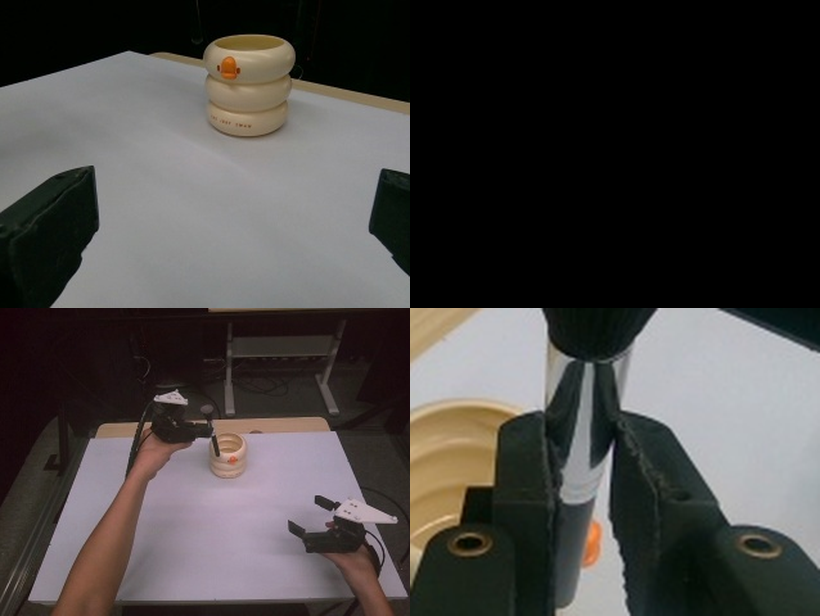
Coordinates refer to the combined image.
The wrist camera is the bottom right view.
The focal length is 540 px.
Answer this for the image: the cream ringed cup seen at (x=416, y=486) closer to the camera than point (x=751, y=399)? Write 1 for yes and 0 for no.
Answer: 1
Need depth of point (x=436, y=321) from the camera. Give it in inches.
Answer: Close to 17.6in.
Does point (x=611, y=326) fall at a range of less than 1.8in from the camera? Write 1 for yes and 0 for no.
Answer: 0
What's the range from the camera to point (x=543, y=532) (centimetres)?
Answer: It's about 7.7cm away.
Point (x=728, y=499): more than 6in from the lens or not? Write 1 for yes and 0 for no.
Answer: 1
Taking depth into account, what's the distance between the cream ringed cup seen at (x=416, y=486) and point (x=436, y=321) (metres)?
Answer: Somewhere around 0.237m.
